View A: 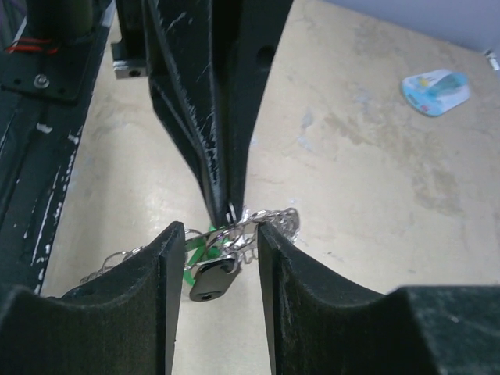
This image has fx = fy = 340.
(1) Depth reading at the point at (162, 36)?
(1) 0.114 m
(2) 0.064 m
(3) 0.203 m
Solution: 1
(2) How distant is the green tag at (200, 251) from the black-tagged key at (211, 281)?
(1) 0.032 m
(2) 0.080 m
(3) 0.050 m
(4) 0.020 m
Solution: 4
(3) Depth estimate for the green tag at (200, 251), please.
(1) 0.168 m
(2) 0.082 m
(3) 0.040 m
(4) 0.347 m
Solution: 1
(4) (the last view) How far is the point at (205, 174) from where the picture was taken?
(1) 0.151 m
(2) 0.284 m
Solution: 1
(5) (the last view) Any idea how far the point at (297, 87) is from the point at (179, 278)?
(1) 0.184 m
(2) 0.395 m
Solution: 2
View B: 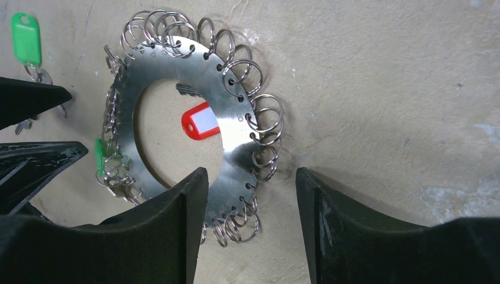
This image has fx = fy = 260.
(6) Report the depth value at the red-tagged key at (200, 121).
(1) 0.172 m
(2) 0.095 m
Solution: 1
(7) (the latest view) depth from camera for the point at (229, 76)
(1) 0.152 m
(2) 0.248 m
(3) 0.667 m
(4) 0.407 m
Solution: 1
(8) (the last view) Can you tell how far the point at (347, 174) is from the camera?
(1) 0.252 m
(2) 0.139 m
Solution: 2
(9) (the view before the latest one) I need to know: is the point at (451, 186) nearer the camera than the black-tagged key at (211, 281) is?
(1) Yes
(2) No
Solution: 2
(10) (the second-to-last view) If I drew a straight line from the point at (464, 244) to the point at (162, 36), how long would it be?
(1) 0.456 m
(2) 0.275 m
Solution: 1
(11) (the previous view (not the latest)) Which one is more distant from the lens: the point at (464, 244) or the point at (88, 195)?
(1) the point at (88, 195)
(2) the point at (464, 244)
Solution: 2
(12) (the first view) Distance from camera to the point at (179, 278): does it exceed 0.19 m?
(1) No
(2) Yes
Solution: 1
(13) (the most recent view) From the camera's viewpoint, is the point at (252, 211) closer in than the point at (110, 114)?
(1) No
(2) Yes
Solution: 2
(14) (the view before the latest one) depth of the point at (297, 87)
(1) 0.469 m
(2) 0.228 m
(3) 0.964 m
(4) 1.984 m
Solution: 1
